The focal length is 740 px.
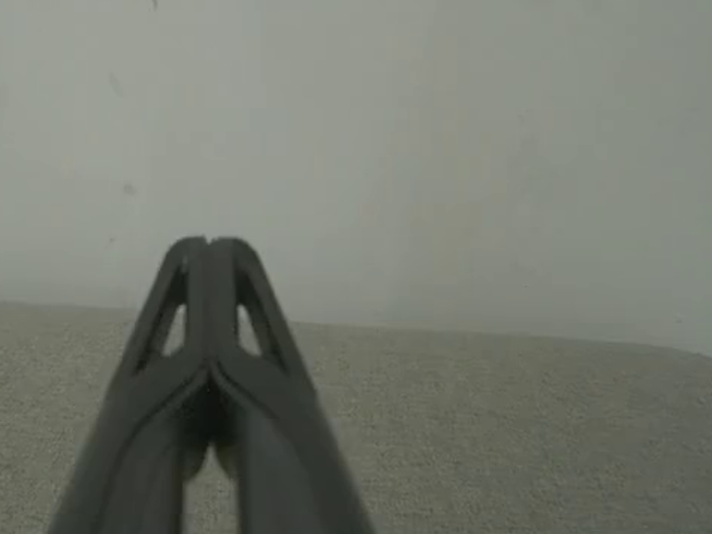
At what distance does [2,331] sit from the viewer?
0.437m

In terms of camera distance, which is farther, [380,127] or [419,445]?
[380,127]

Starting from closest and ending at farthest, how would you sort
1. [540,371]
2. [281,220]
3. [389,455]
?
1. [389,455]
2. [540,371]
3. [281,220]

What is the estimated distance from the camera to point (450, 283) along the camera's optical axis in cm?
59.3

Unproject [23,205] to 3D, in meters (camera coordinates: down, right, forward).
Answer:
(-0.046, -0.261, 0.551)

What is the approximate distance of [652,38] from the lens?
50.1cm

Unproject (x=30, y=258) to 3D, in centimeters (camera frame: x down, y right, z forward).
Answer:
(-0.5, -26.4, 57.5)

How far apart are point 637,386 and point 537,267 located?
0.451 ft

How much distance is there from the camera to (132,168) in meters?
0.537

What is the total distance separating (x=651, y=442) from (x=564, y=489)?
72 millimetres

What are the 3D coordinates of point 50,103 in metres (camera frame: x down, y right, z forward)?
(-0.119, -0.224, 0.510)

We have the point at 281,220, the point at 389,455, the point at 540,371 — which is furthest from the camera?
the point at 281,220

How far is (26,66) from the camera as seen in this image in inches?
19.50

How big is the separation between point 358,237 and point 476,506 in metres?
0.253

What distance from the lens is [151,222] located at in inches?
22.05

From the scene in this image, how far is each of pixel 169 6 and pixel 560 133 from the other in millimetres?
282

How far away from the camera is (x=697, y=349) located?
0.627m

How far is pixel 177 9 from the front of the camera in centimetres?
47.9

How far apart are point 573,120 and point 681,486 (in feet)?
0.797

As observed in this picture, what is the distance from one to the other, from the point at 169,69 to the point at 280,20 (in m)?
0.086

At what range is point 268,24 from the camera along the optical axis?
0.487 metres

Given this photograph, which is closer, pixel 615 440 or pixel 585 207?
pixel 615 440

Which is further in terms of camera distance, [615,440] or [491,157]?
[491,157]
